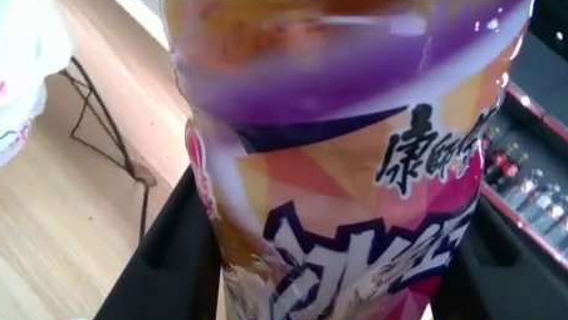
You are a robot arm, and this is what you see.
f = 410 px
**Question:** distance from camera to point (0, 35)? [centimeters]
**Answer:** 35.8

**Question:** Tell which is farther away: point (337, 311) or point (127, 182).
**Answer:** point (127, 182)

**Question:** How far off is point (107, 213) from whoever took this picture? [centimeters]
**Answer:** 43.1

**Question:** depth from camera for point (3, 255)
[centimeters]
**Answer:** 31.0

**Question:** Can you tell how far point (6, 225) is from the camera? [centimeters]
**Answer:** 33.3

